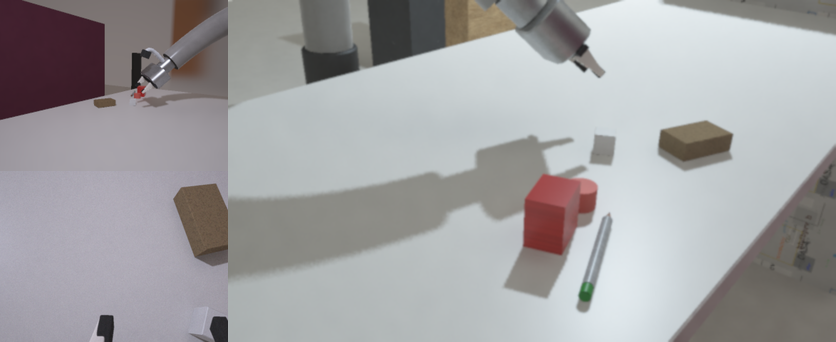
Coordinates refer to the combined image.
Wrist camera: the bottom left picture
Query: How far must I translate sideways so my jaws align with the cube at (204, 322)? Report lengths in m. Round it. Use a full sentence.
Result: The horizontal offset in the image from the tool tip to the cube at (204, 322) is 0.05 meters to the right.
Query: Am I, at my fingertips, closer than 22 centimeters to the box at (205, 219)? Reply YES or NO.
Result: YES
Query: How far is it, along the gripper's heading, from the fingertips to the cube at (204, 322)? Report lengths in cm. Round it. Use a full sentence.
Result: For the fingertips to be even with the cube at (204, 322), the arm must advance 4 centimeters.
